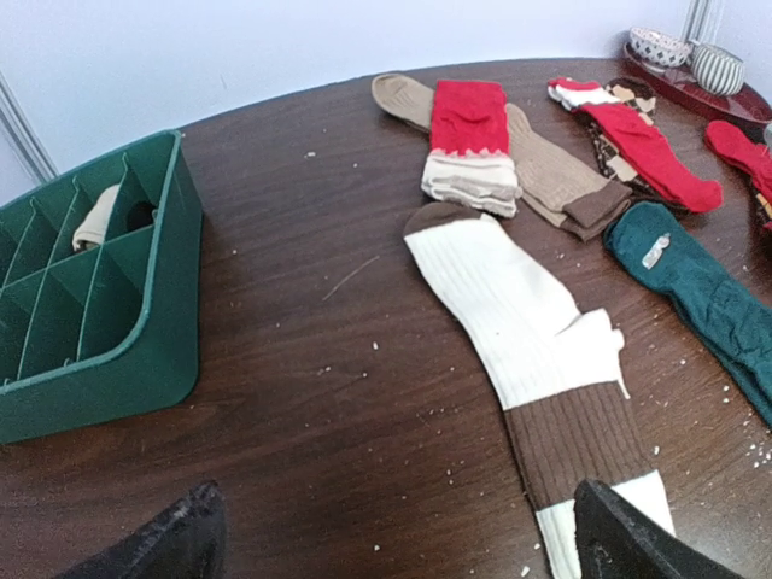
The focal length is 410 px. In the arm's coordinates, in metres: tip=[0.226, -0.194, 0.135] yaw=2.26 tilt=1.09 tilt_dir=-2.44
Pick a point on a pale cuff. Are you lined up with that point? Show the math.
Pale cuff: pixel (469, 171)
Where the gripper would land if lowered straight down: (409, 540)
Gap right in the picture ≈ 0.056 m
Gap up in the picture ≈ 0.278 m
Picture right, in the arm's axes = (cos(yaw), sin(yaw)) = (cos(2.26), sin(2.26)) = (-0.636, 0.772)
Picture up, in the arm's axes = (-sin(yaw), cos(yaw)) = (-0.772, -0.636)
Move = gap right × picture right + gap up × picture up = 0.056 × (-0.636, 0.772) + 0.278 × (-0.772, -0.636) = (-0.250, -0.134) m
Target = tip + move = (0.226, -0.194) + (-0.250, -0.134) = (-0.024, -0.328) m
Length of the move = √((-0.250)² + (-0.134)²) = 0.284 m
Lined up (within 0.02 m)? 0.284 ≥ 0.02, so no
